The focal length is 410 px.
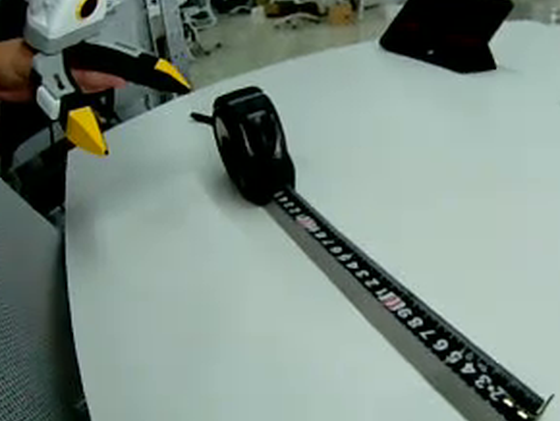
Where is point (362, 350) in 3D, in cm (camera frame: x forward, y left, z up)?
(20.8, -4.2, -7.5)

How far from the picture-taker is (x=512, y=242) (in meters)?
0.24

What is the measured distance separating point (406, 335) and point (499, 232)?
0.380 feet

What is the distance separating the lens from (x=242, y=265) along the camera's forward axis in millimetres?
284

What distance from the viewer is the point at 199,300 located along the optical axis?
0.869 feet

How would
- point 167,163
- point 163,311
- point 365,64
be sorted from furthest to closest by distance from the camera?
point 365,64
point 167,163
point 163,311

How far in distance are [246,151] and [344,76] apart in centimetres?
30.5

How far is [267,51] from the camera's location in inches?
134.08

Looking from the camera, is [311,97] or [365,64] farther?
[365,64]

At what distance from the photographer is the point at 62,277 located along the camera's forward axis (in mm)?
348

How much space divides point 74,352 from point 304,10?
4896mm

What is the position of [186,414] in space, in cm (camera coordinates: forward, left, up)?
(19.9, 5.7, -10.6)

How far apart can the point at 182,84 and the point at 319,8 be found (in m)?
4.55

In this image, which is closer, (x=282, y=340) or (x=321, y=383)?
(x=321, y=383)

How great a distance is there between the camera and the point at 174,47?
1.06 metres

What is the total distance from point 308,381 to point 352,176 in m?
0.19

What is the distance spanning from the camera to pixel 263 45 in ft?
11.75

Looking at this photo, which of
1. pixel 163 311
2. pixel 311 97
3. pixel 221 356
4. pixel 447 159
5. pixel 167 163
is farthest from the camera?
pixel 311 97

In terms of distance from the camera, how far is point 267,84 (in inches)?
23.47

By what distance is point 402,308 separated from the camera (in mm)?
212

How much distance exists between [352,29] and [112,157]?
3630 millimetres

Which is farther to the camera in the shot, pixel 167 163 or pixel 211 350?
pixel 167 163

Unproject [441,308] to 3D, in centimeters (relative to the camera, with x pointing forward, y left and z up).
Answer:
(21.7, -9.1, -5.7)
